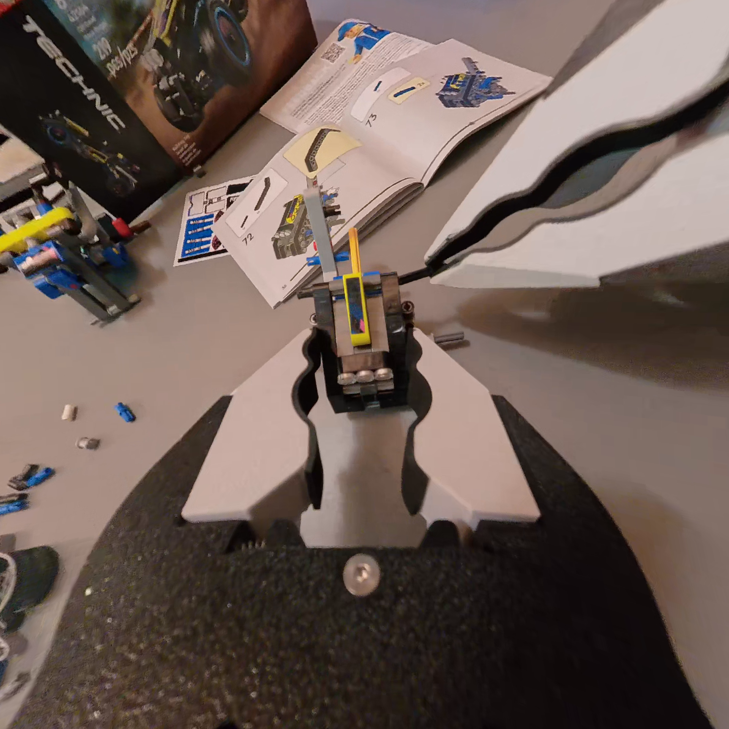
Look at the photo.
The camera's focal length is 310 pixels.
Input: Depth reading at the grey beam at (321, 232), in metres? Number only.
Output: 0.159
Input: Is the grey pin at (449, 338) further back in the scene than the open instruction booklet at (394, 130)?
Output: no
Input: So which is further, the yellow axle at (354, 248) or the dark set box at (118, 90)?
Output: dark set box
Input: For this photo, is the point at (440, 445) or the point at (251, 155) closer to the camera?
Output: point at (440, 445)
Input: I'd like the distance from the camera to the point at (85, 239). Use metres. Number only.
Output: 0.216
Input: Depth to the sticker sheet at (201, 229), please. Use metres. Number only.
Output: 0.249
